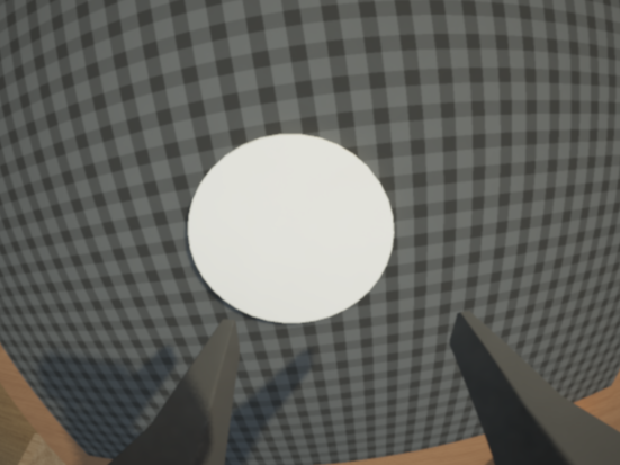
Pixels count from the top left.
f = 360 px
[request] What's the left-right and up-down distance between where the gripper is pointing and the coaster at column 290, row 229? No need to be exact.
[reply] 18 mm left / 13 mm up
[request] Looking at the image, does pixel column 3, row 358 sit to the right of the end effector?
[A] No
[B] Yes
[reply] A
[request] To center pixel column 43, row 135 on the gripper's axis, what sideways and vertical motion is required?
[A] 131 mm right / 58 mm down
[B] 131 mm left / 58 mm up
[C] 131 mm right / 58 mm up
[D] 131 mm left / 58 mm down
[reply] B
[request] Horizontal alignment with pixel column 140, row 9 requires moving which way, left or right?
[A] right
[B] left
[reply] B
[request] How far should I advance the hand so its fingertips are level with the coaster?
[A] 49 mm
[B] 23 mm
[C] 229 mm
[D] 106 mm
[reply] A
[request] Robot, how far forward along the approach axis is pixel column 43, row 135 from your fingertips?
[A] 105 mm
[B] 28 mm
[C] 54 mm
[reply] C
